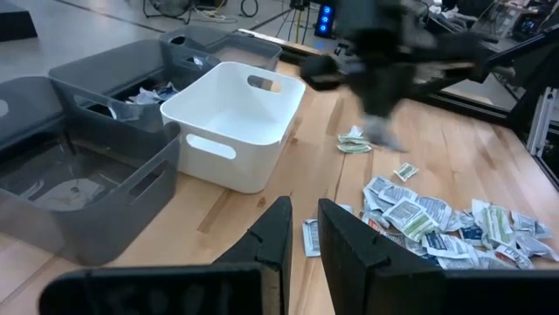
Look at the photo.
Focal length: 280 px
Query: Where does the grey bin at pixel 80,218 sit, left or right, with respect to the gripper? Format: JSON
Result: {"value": "left"}
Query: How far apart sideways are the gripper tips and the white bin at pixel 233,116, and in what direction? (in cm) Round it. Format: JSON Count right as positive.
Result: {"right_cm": -9}
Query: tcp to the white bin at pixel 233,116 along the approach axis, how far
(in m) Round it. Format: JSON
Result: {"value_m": 0.38}
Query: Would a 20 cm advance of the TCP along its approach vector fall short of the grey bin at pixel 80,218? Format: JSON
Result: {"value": false}
